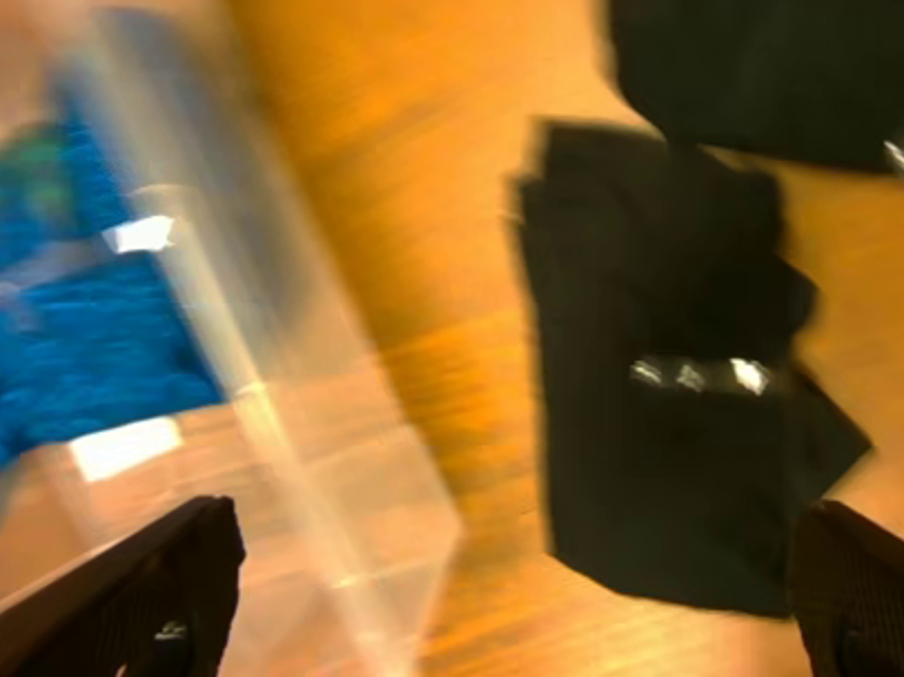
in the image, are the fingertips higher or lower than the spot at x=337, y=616 higher
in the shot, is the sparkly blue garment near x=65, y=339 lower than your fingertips no
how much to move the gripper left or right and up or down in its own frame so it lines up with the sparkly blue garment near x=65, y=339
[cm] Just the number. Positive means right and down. -24.9, 12.7
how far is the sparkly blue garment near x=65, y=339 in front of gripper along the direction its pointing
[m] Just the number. 0.273
